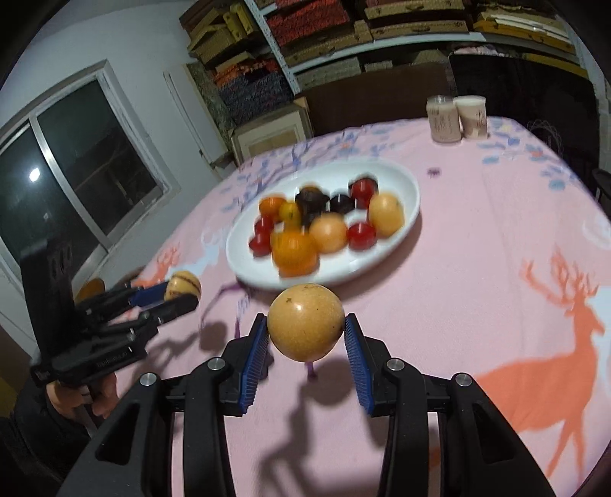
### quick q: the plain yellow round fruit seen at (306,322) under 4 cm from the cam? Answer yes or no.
no

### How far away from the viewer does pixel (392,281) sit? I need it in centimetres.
21.0

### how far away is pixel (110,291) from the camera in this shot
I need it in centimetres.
18.0

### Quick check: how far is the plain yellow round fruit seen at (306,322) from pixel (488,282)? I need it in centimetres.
17.2

